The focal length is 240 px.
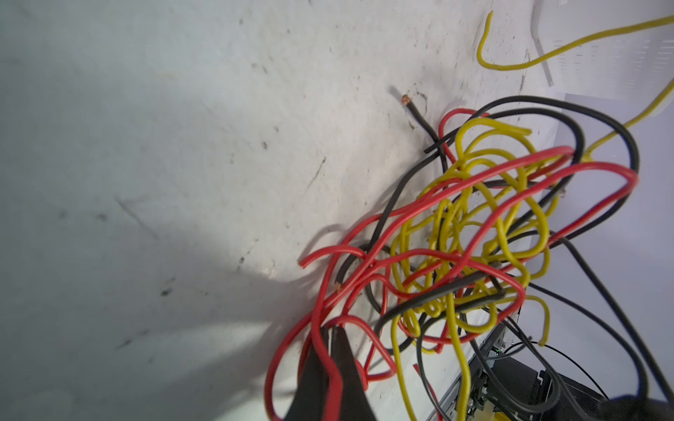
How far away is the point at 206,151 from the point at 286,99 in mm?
28

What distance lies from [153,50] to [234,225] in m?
0.043

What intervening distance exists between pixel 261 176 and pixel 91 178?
0.038 m

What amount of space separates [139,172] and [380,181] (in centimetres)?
9.2

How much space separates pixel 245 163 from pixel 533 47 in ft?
1.102

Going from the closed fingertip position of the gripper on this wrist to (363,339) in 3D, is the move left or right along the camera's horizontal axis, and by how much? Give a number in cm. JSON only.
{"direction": "right", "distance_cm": 1.9}

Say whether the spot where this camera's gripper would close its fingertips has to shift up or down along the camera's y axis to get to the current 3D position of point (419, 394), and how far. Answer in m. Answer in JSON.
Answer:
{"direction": "down", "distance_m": 0.105}

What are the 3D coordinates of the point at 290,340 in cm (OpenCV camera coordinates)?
(-1.6, 4.9, 9.4)

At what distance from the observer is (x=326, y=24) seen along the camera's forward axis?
79mm

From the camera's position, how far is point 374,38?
95 millimetres

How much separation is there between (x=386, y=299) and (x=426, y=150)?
0.271 ft

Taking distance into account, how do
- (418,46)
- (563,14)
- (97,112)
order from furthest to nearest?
(563,14), (418,46), (97,112)

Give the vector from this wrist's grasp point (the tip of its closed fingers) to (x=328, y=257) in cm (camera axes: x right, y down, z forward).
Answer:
(0.0, -3.1, 0.8)

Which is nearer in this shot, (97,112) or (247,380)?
(97,112)

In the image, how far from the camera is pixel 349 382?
0.067 metres

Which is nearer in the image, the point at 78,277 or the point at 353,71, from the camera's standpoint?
the point at 78,277

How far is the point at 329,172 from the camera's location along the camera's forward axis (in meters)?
0.092

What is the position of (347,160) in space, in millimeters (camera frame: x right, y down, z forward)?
(7, -18, 97)

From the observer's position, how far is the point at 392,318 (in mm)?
107

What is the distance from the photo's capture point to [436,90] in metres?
0.135

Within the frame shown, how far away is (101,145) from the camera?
0.050m

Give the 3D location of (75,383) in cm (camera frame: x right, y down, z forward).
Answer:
(-5.9, 3.8, 5.4)

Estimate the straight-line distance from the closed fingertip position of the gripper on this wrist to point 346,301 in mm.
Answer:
19

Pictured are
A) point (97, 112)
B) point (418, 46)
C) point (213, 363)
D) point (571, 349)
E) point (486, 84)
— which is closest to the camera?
point (97, 112)

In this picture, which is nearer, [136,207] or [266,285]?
[136,207]

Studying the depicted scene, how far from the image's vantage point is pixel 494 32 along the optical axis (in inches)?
6.93

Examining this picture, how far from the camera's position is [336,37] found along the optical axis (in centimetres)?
8.2
